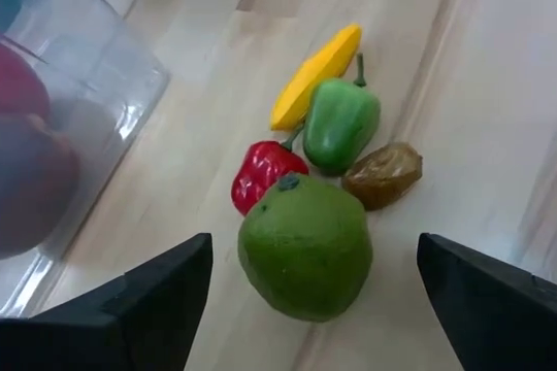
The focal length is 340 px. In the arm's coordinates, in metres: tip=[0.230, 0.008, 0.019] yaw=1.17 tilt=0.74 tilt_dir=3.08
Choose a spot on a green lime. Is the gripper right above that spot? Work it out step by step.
Green lime: at (305, 247)
Going straight down, the gripper lands at: (317, 246)
Gap right in the picture ~ 0.000 m
Gap up in the picture ~ -0.002 m
Picture right, in the arm's axes = (cos(yaw), sin(yaw)) = (cos(1.17), sin(1.17)) = (0.390, 0.921)
Picture up, in the arm's axes = (-sin(yaw), cos(yaw)) = (-0.921, 0.390)
Move = gap right * picture right + gap up * picture up = 0.000 * (0.390, 0.921) + (-0.002) * (-0.921, 0.390) = (0.002, -0.001) m
Target = tip + move = (0.230, 0.008) + (0.002, -0.001) = (0.232, 0.007) m
Distance to move = sqrt(0.002**2 + (-0.001)**2) = 0.002 m
Lined up (within 0.02 m)? 0.002 < 0.02, so yes
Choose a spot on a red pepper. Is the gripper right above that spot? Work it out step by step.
Red pepper: at (262, 172)
Going straight down, the gripper lands at: (317, 246)
Gap right in the picture ~ -0.024 m
Gap up in the picture ~ 0.034 m
Picture right, in the arm's axes = (cos(yaw), sin(yaw)) = (cos(1.17), sin(1.17)) = (0.390, 0.921)
Picture up, in the arm's axes = (-sin(yaw), cos(yaw)) = (-0.921, 0.390)
Move = gap right * picture right + gap up * picture up = -0.024 * (0.390, 0.921) + 0.034 * (-0.921, 0.390) = (-0.041, -0.009) m
Target = tip + move = (0.230, 0.008) + (-0.041, -0.009) = (0.189, -0.001) m
Distance to move = sqrt((-0.041)**2 + (-0.009)**2) = 0.042 m
Lined up (within 0.02 m)? 0.042 >= 0.02, so no
